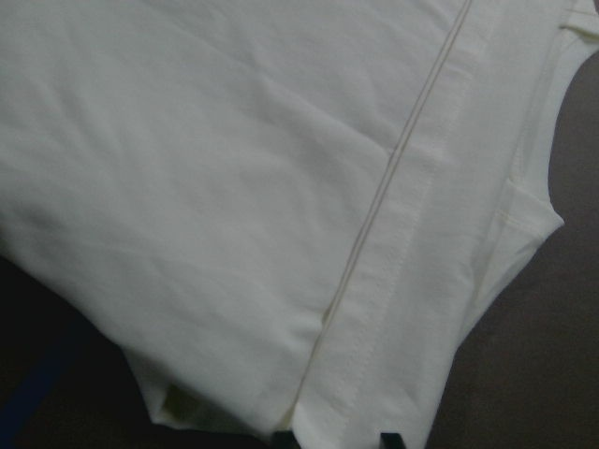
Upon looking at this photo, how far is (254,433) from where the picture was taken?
0.531ft

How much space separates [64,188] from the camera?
0.537ft

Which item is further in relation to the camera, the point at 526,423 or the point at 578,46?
the point at 578,46

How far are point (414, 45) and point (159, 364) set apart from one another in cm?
22.4

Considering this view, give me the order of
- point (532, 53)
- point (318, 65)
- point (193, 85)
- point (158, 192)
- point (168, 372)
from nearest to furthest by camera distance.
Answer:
point (168, 372) < point (158, 192) < point (193, 85) < point (318, 65) < point (532, 53)

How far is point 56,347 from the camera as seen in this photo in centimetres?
16.1

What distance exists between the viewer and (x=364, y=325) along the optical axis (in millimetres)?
187

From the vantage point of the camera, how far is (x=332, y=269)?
0.197m

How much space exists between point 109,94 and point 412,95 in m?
0.158

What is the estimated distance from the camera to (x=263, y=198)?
200 millimetres

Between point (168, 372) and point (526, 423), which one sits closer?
point (168, 372)

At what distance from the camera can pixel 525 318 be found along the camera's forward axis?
21.5 cm

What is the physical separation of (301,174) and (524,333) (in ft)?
0.439

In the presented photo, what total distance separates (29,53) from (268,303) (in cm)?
15.2

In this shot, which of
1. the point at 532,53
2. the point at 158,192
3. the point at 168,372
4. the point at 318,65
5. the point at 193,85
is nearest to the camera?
the point at 168,372

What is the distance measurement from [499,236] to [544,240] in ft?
0.094

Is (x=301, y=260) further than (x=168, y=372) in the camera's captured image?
Yes

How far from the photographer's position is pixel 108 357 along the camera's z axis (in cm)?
16.5

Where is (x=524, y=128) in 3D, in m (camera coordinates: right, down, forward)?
(0.134, -0.056, 0.258)

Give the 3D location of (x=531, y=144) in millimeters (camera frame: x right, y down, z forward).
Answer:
(136, -46, 255)

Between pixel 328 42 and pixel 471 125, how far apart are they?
9.4cm

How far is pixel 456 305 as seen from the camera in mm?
196

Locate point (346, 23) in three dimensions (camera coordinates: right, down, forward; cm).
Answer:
(2.7, -11.6, 25.2)
